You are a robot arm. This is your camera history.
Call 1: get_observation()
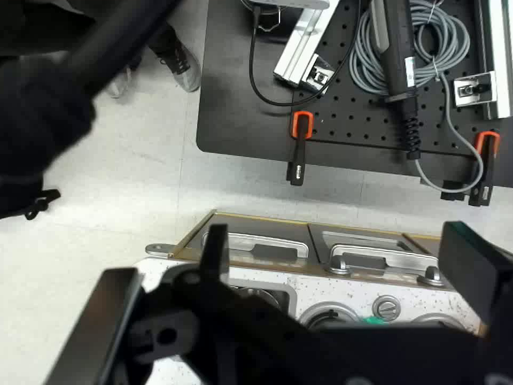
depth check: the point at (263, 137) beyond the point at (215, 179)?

no

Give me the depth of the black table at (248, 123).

approx. 0.681 m

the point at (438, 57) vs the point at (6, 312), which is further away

the point at (6, 312)

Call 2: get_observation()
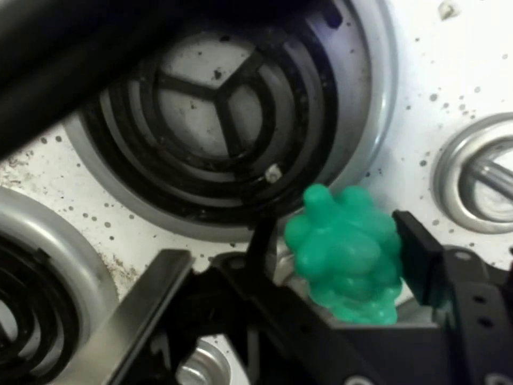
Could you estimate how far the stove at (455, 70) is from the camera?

approx. 0.145 m

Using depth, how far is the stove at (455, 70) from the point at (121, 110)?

approx. 0.130 m

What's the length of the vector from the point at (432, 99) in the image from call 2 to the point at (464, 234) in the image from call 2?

approx. 0.062 m

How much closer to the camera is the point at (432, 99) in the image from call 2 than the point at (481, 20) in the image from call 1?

0.457 m

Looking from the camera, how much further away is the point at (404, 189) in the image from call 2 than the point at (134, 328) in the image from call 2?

approx. 0.073 m

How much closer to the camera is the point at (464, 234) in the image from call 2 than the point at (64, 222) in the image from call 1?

1.196 m

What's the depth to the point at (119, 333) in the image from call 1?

approx. 0.091 m

